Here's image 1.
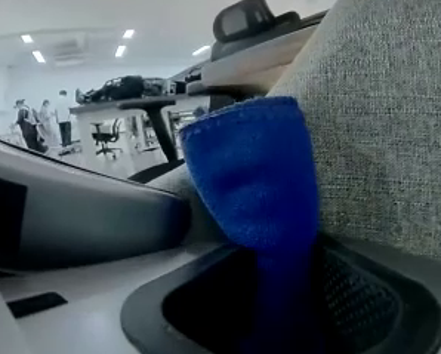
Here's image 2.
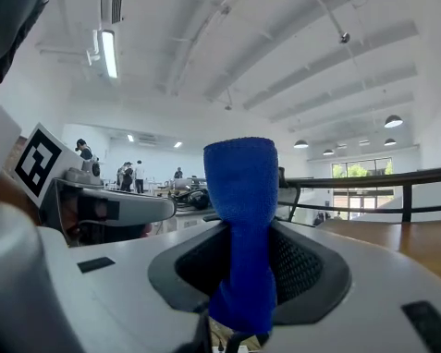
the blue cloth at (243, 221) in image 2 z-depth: 9.5 cm.
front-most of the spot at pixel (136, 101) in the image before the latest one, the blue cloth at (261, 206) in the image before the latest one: The blue cloth at (261, 206) in the image before the latest one.
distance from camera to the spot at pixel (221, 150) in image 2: 9.7 cm.
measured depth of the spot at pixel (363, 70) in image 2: 164.0 cm.
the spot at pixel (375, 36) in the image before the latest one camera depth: 6.9 cm.
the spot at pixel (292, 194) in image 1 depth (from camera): 9.2 cm.
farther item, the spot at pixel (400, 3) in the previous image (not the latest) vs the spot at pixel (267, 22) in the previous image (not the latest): The spot at pixel (267, 22) in the previous image (not the latest).
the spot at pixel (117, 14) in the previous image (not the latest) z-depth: 337.0 cm.
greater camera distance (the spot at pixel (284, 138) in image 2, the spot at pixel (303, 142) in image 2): The spot at pixel (284, 138) in image 2.
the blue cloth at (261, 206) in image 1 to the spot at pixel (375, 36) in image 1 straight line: 9.3 cm.
